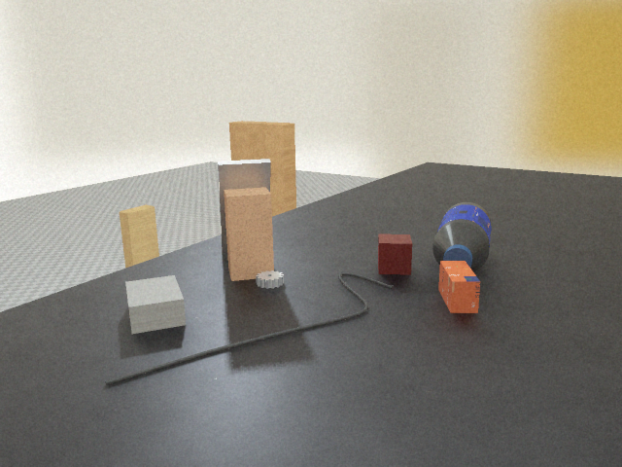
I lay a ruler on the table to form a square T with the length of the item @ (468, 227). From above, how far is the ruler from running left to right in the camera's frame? ~19°.
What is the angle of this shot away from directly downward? ~74°.
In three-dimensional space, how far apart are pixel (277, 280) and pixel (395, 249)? ~14 cm.
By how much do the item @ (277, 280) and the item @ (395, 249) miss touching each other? ~11 cm.
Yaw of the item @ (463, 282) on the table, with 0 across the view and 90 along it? ~88°.
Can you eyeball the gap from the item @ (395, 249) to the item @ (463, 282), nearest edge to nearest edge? ~5 cm.
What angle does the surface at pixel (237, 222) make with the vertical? ~0°.
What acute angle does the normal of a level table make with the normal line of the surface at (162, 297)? ~1°.
